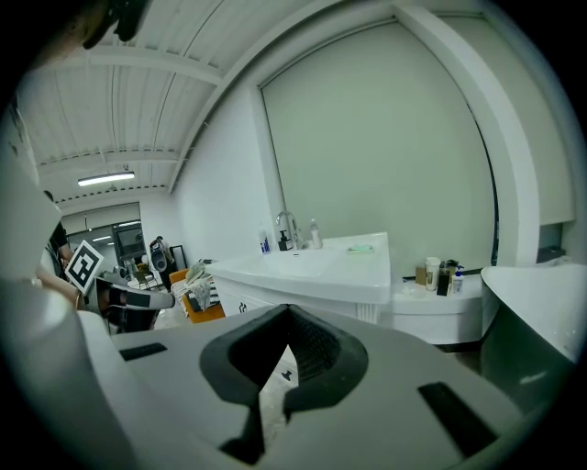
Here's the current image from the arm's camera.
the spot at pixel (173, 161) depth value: 213.7 centimetres
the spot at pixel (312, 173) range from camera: 101.8 centimetres
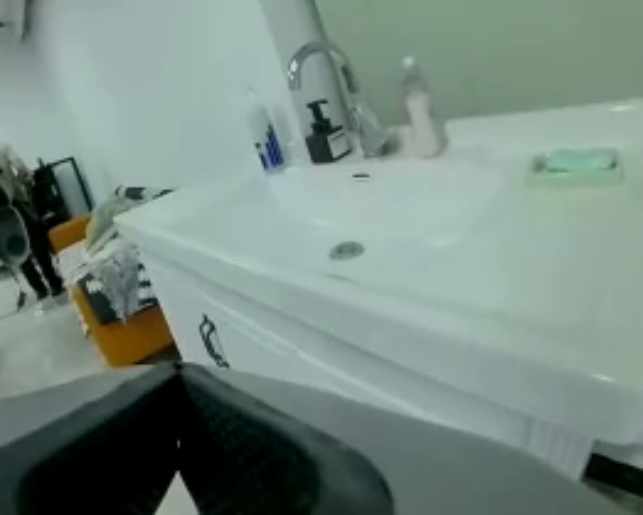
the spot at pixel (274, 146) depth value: 94.7 centimetres
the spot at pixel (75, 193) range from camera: 365.5 centimetres
